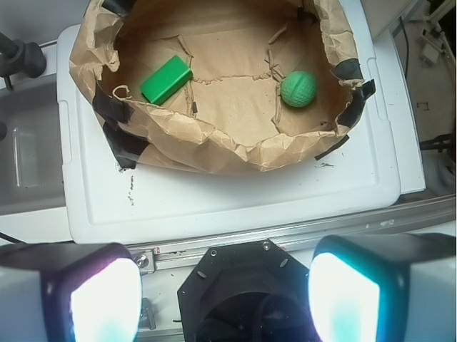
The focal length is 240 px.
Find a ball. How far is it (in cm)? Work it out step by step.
Pixel: (298, 89)
Edge pixels: (298, 70), (298, 107)
Apparent size = 107 − 70 = 37 px
Physical size ≈ 4.1 cm
Distance = focal length × physical size ÷ apparent size = 240 × 4.1 ÷ 37 = 26.6 cm
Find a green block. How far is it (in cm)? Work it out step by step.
Pixel: (166, 80)
Edge pixels: (145, 98), (186, 64)
Apparent size = √((186 − 145)² + (98 − 64)²) = 53 px
Physical size ≈ 6.3 cm
Distance = focal length × physical size ÷ apparent size = 240 × 6.3 ÷ 53 = 28.5 cm
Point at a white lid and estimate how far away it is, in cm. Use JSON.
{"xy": [235, 192], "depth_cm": 28.4}
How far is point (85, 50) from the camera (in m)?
0.192
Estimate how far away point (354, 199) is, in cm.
27.7
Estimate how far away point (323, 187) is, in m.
0.280
